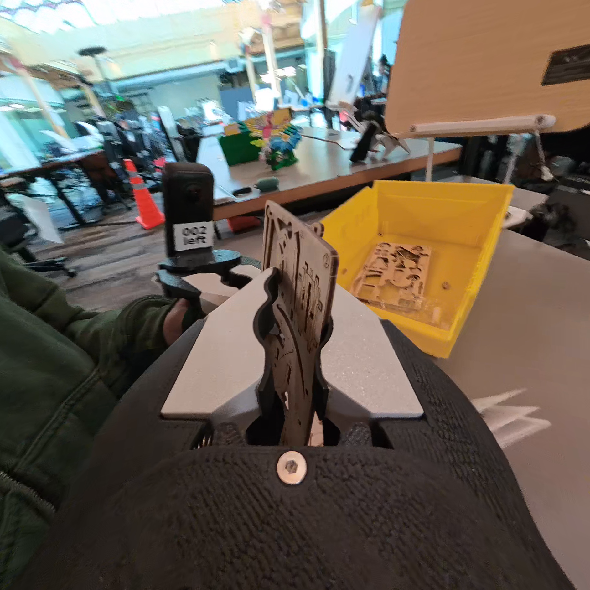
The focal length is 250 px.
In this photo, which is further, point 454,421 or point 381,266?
point 381,266

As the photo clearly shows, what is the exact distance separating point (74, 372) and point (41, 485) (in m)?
0.085

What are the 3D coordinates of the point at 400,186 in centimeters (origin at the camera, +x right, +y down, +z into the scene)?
(19.1, -19.6, 45.7)

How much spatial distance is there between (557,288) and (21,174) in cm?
455.3

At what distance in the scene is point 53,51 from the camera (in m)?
4.291

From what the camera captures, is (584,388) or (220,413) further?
(584,388)

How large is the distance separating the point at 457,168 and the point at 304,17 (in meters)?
6.518

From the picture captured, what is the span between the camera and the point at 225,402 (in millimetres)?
66

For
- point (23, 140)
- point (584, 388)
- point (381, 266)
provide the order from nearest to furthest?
point (584, 388) < point (381, 266) < point (23, 140)

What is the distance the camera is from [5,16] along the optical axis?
395.2 centimetres

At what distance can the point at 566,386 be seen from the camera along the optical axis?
24.1 centimetres

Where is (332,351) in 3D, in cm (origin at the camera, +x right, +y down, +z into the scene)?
(1.2, 1.8, 8.2)

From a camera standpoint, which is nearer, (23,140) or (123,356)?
(123,356)

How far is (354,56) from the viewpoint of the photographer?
0.783m

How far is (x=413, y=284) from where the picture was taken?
1.227ft

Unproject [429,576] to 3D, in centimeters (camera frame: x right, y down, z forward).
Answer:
(2.0, 4.2, 3.8)

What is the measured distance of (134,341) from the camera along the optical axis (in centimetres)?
24.9

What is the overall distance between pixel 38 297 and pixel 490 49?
2.398ft

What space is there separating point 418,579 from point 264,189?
0.674m

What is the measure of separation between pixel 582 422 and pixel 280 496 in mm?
308

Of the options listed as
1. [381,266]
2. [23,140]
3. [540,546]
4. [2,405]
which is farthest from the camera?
[23,140]

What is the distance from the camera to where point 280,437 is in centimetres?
17.8

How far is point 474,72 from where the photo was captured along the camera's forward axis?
16.65 inches
